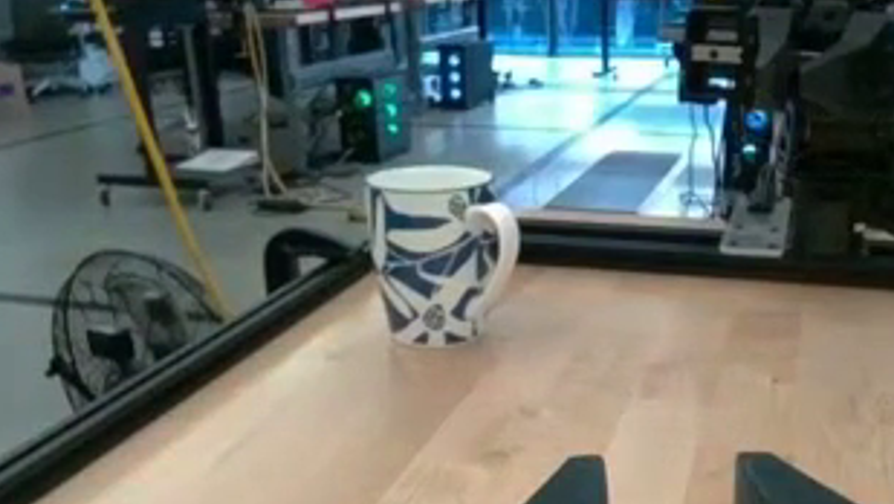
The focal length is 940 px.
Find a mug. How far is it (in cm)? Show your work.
Location: (444, 233)
Opposite edges: (375, 260), (516, 251)
Span in pixels = √((516 - 375)² + (260 - 251)²) = 141 px
True span ≈ 9.2 cm
Depth = focal length · true span / span in pixels = 940 · 9.2 / 141 = 61.3 cm
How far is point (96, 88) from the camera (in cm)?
600.7
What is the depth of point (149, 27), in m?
3.662
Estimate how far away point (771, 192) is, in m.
0.837
